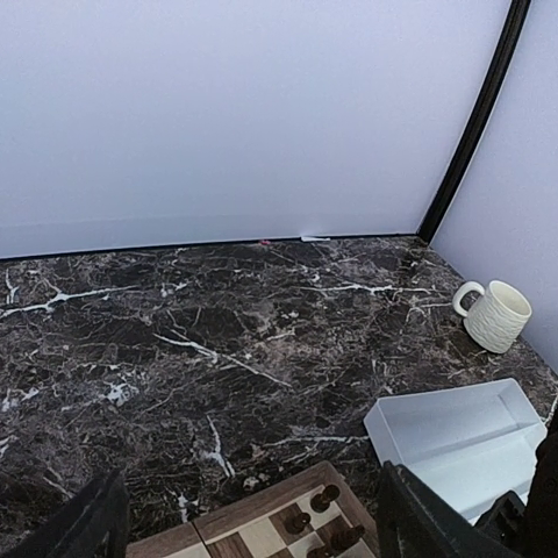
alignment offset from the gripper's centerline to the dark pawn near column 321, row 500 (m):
right: 0.063 / down: 0.204
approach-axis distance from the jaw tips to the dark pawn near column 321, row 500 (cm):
13.5
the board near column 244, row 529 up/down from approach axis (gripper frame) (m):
down: 0.209
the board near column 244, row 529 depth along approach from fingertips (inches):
4.4
